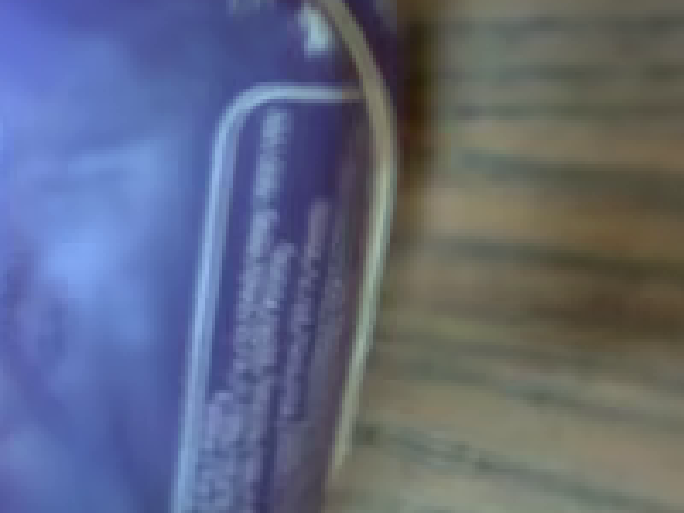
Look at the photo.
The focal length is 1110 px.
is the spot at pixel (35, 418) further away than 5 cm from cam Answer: yes
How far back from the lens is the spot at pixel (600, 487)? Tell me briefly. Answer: Roughly 13.8 cm.
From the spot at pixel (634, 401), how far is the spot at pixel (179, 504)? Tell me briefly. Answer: Around 6.4 cm, point to point.
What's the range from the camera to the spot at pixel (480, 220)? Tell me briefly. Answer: Roughly 13.4 cm.
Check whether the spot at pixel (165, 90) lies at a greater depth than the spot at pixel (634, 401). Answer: no
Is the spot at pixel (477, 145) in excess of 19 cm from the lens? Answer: no
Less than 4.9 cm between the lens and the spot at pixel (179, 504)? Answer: no
